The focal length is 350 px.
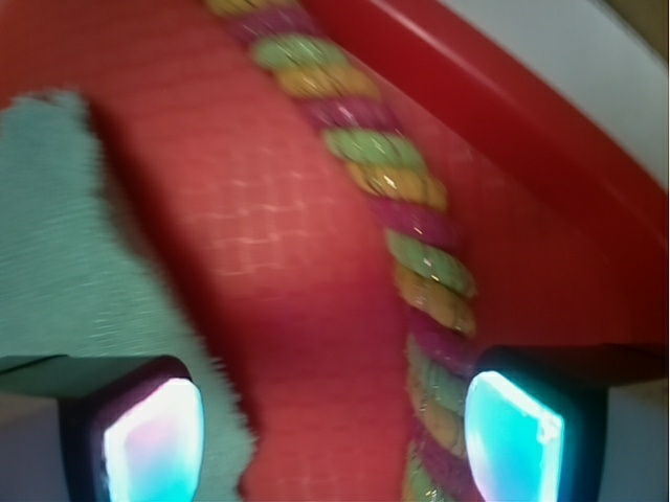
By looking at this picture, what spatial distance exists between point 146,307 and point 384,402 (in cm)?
7.3

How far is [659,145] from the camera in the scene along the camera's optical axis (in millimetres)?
90

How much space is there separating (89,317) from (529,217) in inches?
5.09

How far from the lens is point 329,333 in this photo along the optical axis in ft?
0.320

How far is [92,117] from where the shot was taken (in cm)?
10.0

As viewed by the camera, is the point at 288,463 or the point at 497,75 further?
the point at 288,463

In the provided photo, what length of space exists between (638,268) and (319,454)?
0.102m

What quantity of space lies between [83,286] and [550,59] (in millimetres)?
151

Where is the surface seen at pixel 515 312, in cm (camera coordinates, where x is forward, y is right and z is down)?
(9.4, 5.5, 1.6)

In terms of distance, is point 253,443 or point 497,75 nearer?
point 497,75

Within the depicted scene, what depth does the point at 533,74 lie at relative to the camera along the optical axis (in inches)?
2.96

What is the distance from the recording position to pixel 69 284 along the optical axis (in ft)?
0.326

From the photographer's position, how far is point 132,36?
99 mm

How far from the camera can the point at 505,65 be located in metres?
0.076

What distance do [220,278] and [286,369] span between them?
32 mm

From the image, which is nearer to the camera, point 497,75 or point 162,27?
point 497,75

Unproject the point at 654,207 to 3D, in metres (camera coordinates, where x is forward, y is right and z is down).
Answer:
(0.074, 0.080, -0.012)

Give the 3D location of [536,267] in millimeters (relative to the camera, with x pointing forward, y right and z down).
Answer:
(93, 60, 3)

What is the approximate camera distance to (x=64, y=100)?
98mm

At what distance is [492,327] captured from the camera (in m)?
0.095

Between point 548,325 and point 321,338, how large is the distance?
0.209 ft
